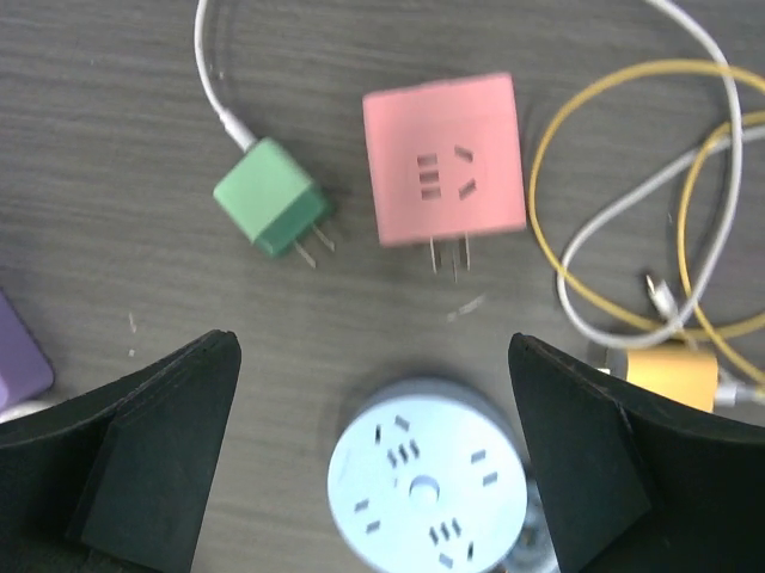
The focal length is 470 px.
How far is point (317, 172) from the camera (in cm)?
24.4
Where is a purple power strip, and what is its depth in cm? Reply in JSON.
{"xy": [25, 369], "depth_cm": 25.5}
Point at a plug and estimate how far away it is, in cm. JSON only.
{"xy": [275, 202], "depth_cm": 22.1}
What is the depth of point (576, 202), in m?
0.236
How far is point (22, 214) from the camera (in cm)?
25.9
